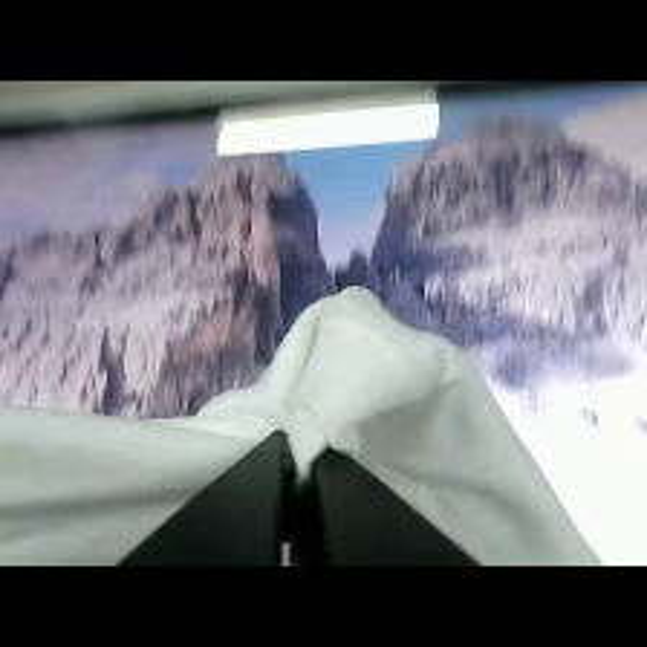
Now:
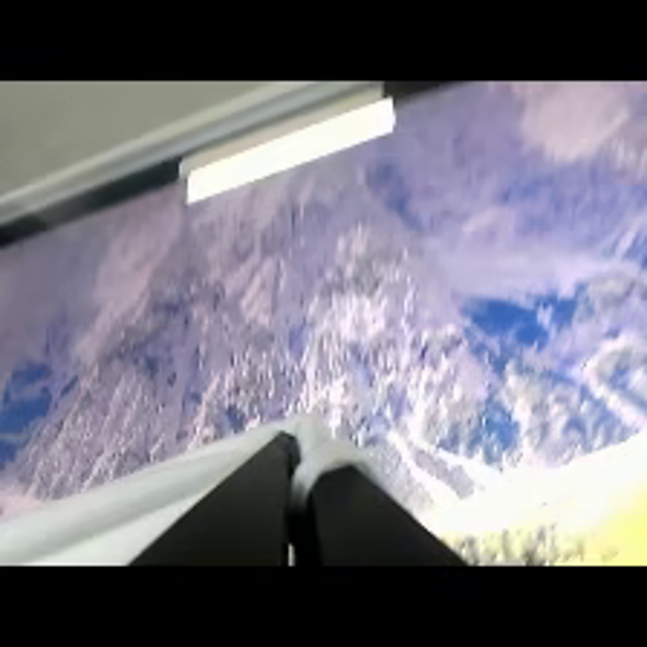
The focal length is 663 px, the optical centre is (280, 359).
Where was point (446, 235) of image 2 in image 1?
[538, 220]
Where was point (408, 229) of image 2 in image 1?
[506, 208]
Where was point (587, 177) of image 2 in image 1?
out of view
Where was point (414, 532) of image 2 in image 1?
on the gripper
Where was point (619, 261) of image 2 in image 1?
out of view
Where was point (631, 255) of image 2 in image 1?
out of view
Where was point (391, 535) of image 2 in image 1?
on the gripper
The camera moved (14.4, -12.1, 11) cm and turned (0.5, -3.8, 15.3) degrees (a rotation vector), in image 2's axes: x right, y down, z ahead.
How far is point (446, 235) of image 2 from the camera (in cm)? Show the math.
Match in image 1: (538, 220)
Lens distortion: small
Without the rotation = (538, 220) rotated by (-0.5, 3.8, -15.3) degrees = (542, 152)
Parallax in x = 542 - 446 = 96 px
Pixels from centre = 542 - 280 = 262 px
Depth = (focal length * move right - pixels from centre * move ahead) / parallax = (663 * 14.4 - 262 * 11) / 96 = (9547.2 - 2882) / 96 = 6665.2 / 96 = 69.4 cm
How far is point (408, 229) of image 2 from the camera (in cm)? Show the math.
Match in image 1: (506, 208)
Lens distortion: small
Without the rotation = (506, 208) rotated by (-0.5, 3.8, -15.3) degrees = (506, 149)
Parallax in x = 506 - 408 = 98 px
Pixels from centre = 506 - 280 = 226 px
Depth = (focal length * move right - pixels from centre * move ahead) / parallax = (663 * 14.4 - 226 * 11) / 98 = (9547.2 - 2486) / 98 = 7061.2 / 98 = 72.1 cm
